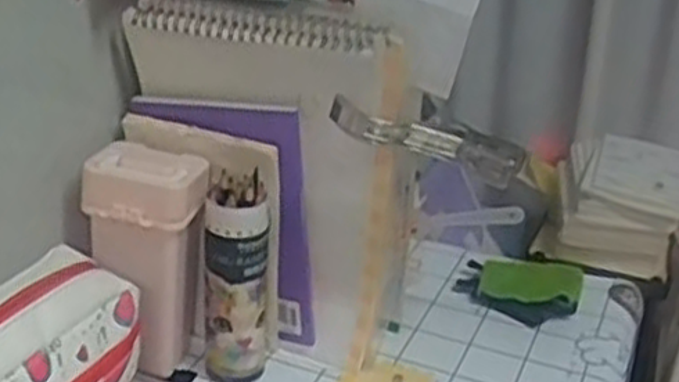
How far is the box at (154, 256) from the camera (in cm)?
73.6
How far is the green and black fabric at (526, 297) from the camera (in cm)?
88.3
